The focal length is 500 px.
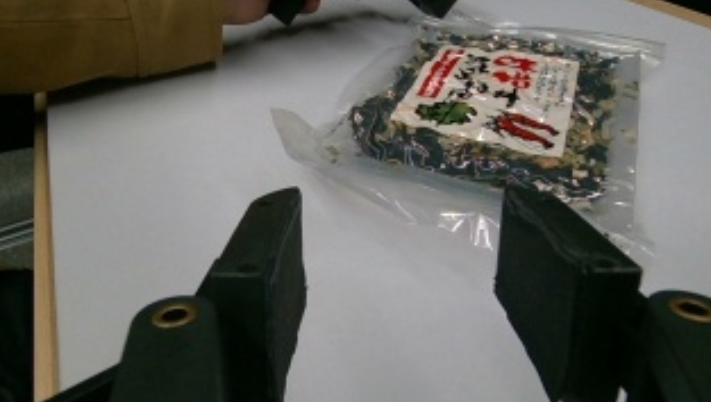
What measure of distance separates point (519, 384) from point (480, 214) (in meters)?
0.09

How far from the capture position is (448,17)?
417mm

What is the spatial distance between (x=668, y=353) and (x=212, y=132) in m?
0.30

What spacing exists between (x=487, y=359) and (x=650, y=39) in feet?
1.11

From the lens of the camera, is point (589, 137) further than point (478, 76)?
No

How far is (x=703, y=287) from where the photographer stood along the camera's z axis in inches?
8.34

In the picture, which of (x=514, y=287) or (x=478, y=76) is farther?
(x=478, y=76)

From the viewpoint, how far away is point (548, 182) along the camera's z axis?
0.818ft

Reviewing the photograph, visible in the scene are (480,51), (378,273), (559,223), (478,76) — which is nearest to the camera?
(559,223)

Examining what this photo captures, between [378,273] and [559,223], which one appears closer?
[559,223]

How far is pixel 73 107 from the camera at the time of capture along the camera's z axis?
36.1 centimetres

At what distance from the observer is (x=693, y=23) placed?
16.26 inches

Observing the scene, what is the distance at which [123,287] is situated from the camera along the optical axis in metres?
0.23

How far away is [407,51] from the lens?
36.8cm

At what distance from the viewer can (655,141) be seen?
0.955 feet

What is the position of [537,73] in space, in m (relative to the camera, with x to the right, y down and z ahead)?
(0.123, -0.086, 0.330)

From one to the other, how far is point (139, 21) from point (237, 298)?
1.076ft

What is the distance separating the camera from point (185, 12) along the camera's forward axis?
1.138 ft

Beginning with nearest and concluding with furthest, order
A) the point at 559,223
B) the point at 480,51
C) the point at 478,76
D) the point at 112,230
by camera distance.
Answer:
the point at 559,223 < the point at 112,230 < the point at 478,76 < the point at 480,51

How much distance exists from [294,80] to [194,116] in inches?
3.09

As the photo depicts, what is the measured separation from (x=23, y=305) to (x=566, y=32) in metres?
0.44

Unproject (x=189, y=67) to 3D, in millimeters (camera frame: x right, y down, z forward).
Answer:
(-134, -108, 397)

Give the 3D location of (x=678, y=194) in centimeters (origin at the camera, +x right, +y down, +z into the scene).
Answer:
(17.0, -0.4, 25.7)
